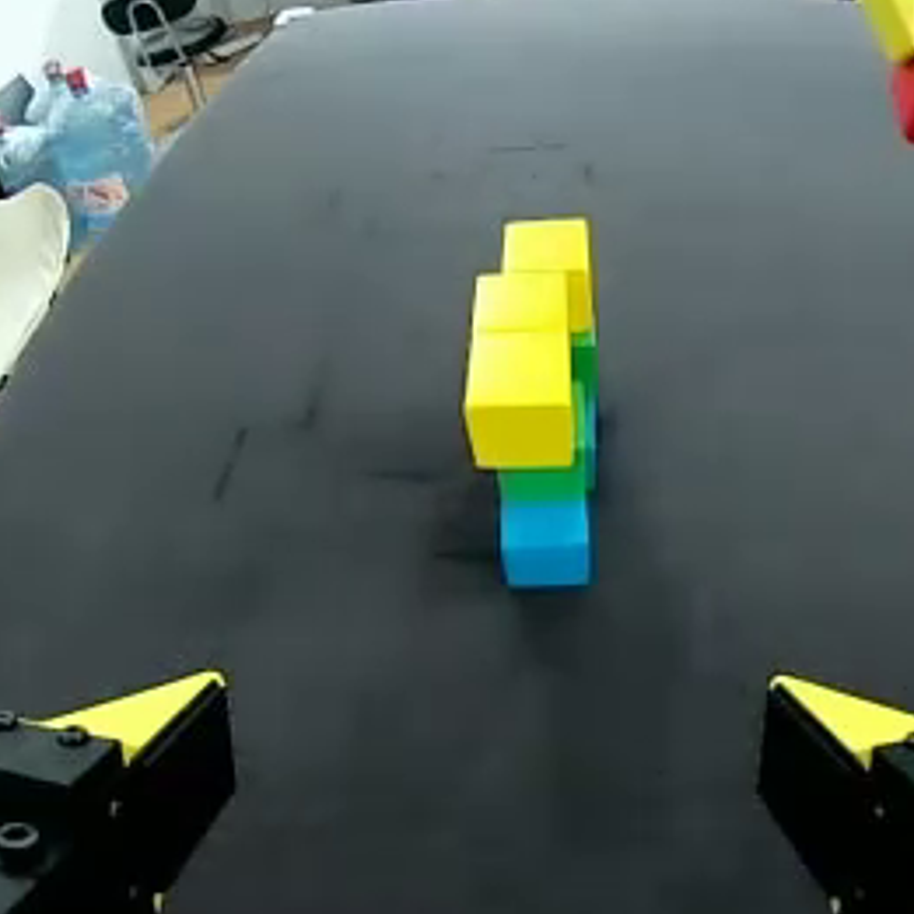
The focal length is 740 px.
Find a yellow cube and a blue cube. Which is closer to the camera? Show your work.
Yellow cube: pixel (516, 369), depth: about 22.1 cm
Blue cube: pixel (541, 534), depth: about 25.1 cm
Compare the depths: 22.1 < 25.1
Closer to the camera: yellow cube
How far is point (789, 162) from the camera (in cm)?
44.1
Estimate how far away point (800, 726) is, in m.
0.09
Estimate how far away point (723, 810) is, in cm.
20.9
